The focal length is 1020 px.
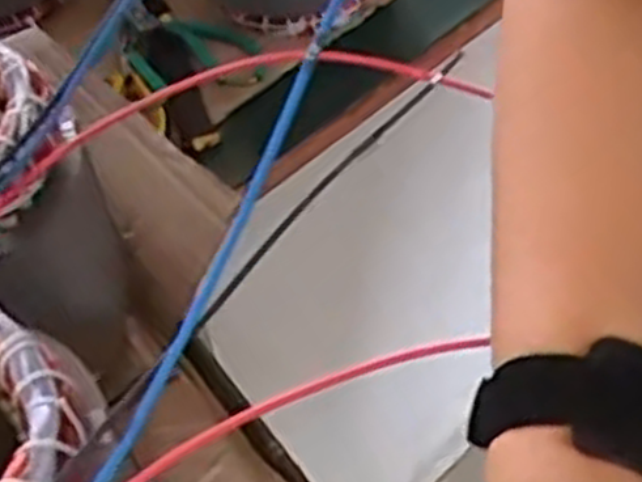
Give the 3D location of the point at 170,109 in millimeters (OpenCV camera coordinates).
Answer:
(-108, -96, 739)

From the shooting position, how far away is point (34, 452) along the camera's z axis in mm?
328

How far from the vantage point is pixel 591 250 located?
0.321 meters

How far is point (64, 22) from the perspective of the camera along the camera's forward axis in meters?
0.881

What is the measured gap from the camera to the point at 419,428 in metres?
1.243

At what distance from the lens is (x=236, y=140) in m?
0.748

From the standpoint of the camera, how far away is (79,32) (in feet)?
2.941

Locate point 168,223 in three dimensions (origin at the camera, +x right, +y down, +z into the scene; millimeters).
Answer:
(-80, -10, 547)

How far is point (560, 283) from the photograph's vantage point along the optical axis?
0.322m

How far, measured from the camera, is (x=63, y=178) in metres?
0.435

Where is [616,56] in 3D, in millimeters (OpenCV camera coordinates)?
(95, -59, 315)

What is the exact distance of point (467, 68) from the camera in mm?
824
